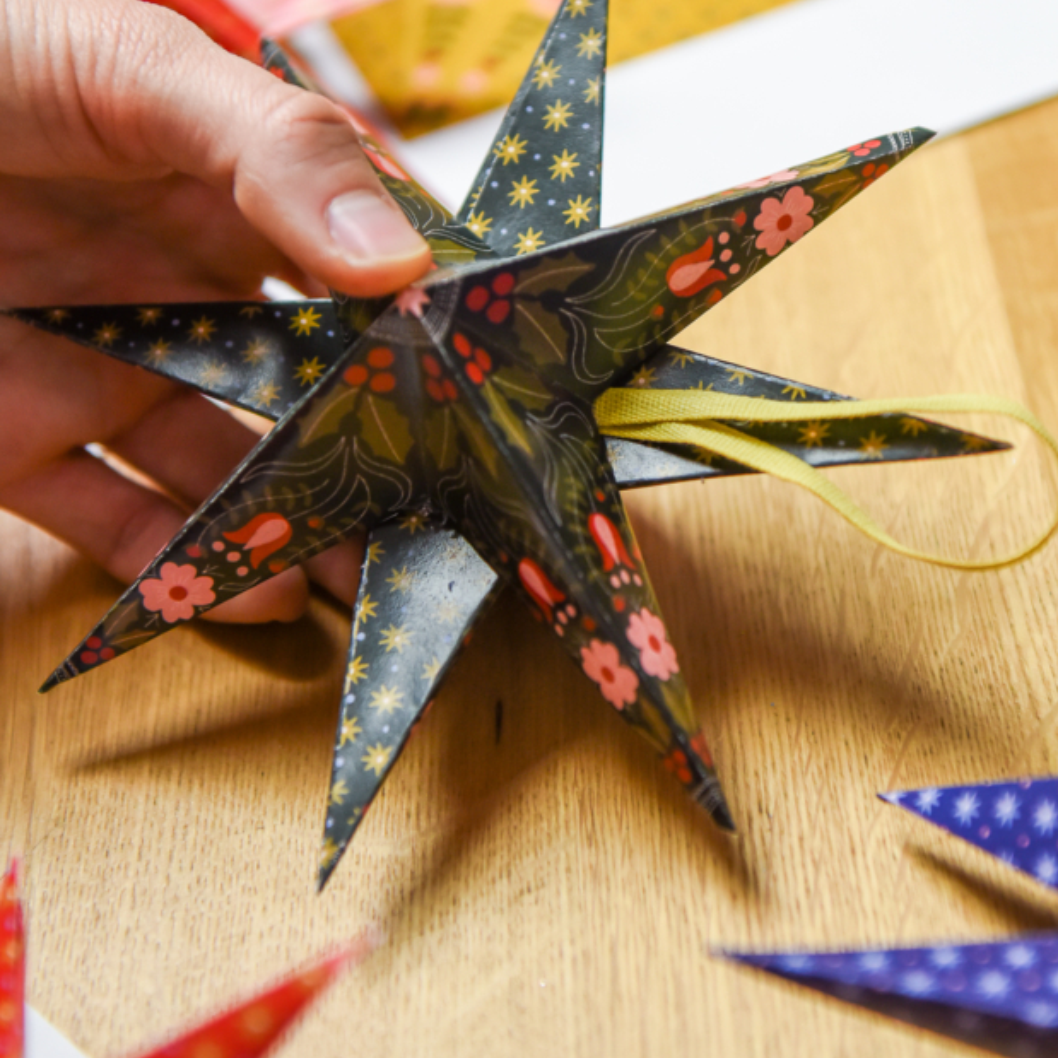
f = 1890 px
I'm curious how wide the folded paper star at (486, 417) is.
I'd estimate 16.2cm.
I'd like the distance from the camera to the yellow ribbon loop at (775, 460).
I'd estimate 30.0cm.
